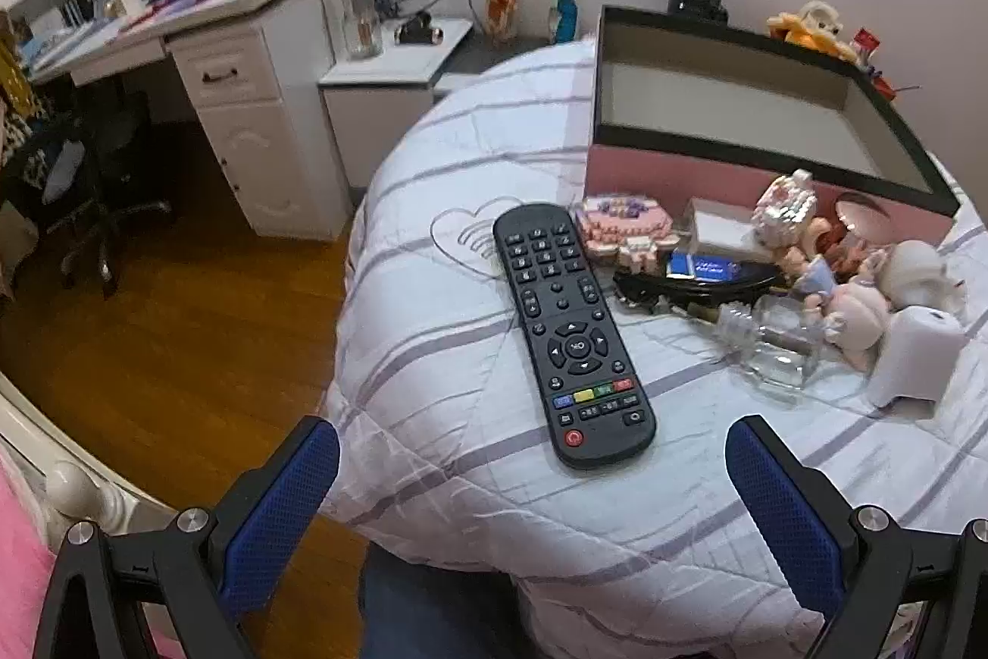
### Does the black remote measure less than 0.8 inches from side to side?
no

